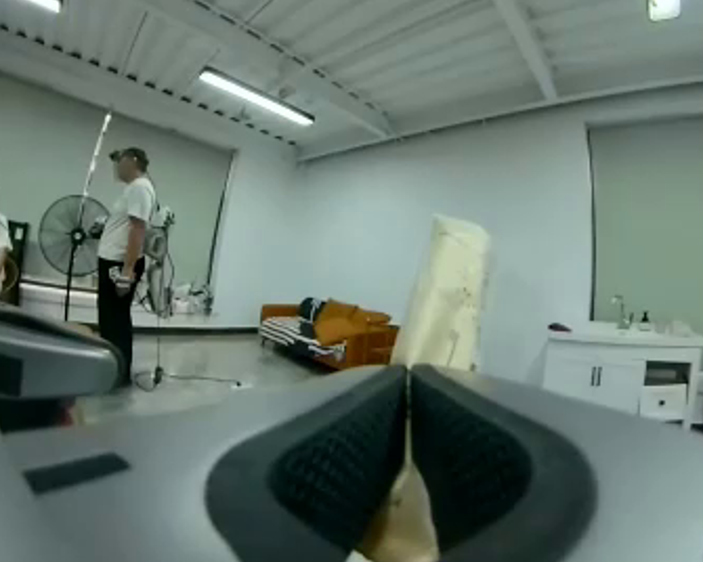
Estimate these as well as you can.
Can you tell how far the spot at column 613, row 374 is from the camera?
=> The camera is 165.1 cm from the spot at column 613, row 374.
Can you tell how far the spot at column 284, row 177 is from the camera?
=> The camera is 488.8 cm from the spot at column 284, row 177.
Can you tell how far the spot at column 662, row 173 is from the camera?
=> The camera is 178.0 cm from the spot at column 662, row 173.
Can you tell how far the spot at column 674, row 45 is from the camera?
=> The camera is 121.7 cm from the spot at column 674, row 45.
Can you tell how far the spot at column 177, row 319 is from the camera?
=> The camera is 417.7 cm from the spot at column 177, row 319.
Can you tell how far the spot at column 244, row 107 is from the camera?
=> The camera is 375.9 cm from the spot at column 244, row 107.
